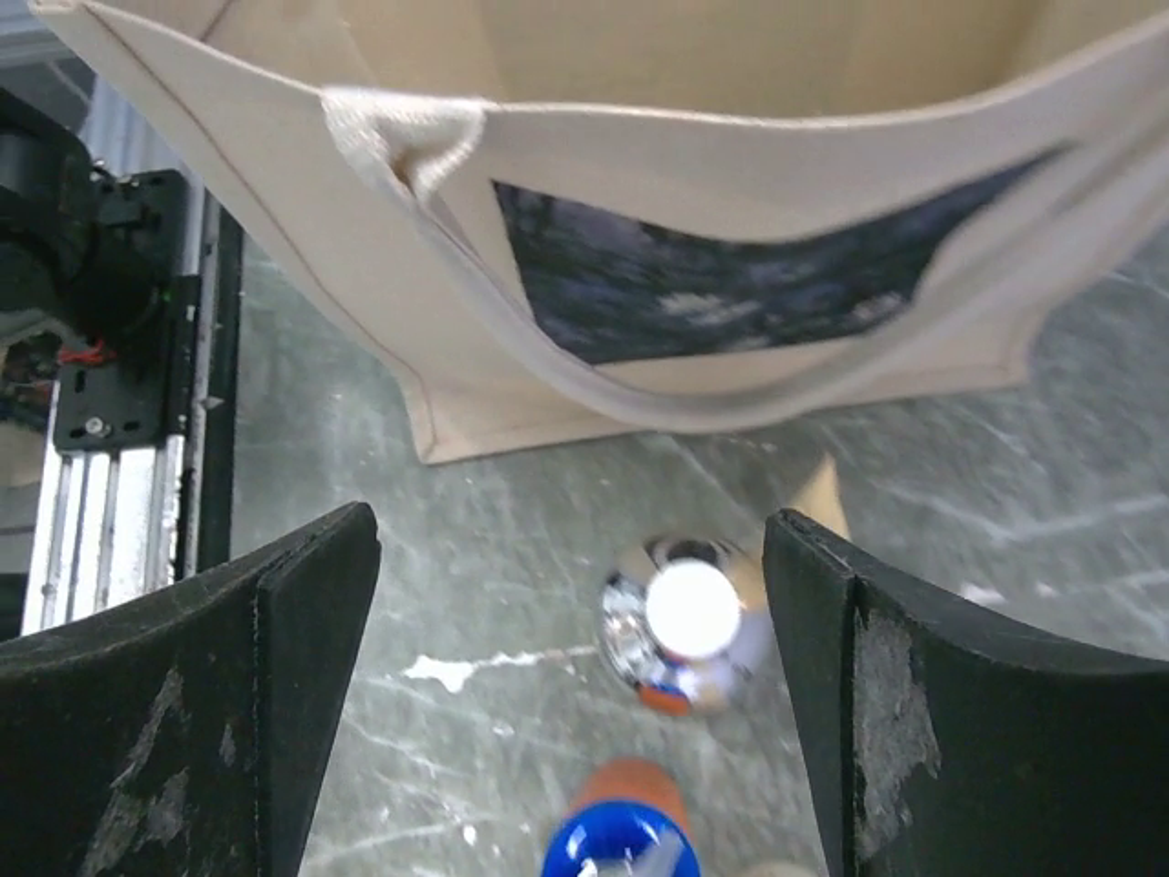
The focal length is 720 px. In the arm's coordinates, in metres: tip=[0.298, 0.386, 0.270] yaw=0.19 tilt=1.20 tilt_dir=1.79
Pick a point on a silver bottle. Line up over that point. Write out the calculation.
Silver bottle: pixel (685, 622)
Going straight down, the gripper lands at: (618, 589)
Offset right in the picture ≈ 0.023 m
Offset up in the picture ≈ -0.016 m
Picture right, in the arm's axes = (cos(yaw), sin(yaw)) = (cos(0.19), sin(0.19)) = (0.982, 0.189)
Picture up, in the arm's axes = (-sin(yaw), cos(yaw)) = (-0.189, 0.982)
Move = offset right * picture right + offset up * picture up = 0.023 * (0.982, 0.189) + (-0.016) * (-0.189, 0.982) = (0.026, -0.011) m
Target = tip + move = (0.298, 0.386) + (0.026, -0.011) = (0.324, 0.375) m
Length of the move = sqrt(0.026^2 + (-0.011)^2) = 0.028 m
Already lined up (within 0.02 m)? 0.028 >= 0.02, so no
